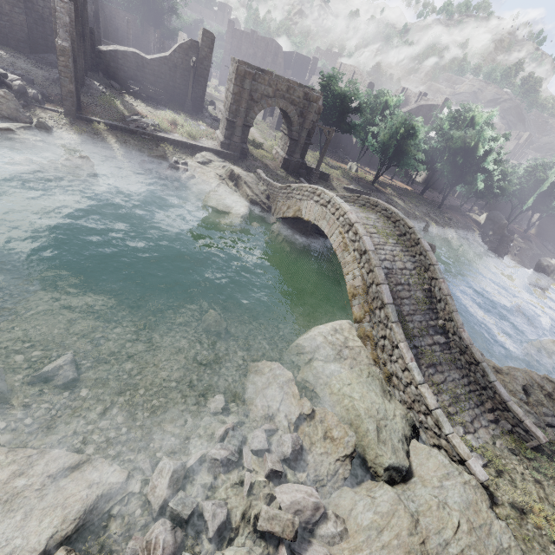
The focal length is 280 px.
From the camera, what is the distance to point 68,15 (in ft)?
51.9

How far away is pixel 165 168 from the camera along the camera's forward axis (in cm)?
1848

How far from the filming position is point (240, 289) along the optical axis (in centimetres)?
1349

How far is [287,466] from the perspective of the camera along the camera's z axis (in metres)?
6.89

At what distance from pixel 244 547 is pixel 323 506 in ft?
6.08

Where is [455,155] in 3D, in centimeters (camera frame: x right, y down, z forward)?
(2344, -1603, 3650)

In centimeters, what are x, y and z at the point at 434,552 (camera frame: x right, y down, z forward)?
(327, 575, 580)

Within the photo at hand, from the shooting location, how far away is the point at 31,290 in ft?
31.7

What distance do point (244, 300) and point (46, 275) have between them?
762 centimetres

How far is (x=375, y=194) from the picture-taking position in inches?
1277

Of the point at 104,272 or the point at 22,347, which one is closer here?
the point at 22,347

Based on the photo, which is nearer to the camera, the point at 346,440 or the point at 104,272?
the point at 346,440

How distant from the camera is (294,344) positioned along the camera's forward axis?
11062 mm

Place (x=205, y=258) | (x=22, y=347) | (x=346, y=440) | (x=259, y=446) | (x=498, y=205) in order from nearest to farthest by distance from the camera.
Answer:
(x=259, y=446) < (x=346, y=440) < (x=22, y=347) < (x=205, y=258) < (x=498, y=205)

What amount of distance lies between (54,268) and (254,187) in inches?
484

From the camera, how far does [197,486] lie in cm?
610

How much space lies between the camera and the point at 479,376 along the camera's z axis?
35.4ft

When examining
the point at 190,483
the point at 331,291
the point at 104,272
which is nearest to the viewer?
the point at 190,483

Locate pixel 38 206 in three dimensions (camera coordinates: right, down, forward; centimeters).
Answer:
(-1100, -326, 1278)

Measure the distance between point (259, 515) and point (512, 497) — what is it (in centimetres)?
677

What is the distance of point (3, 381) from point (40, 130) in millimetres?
15721

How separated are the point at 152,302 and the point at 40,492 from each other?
21.8ft

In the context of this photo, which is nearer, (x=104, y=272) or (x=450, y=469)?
(x=450, y=469)
